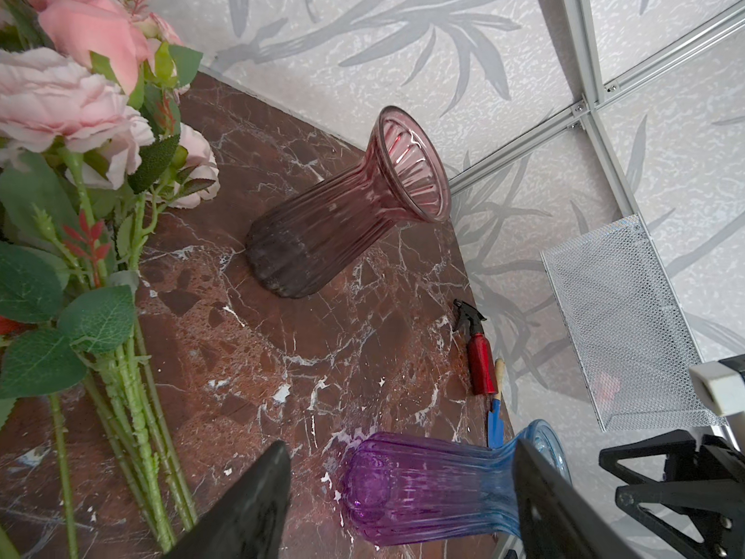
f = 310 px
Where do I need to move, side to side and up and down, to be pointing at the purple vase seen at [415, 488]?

right: 1.6 cm and down: 20.8 cm

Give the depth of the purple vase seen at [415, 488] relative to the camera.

around 29.3 cm

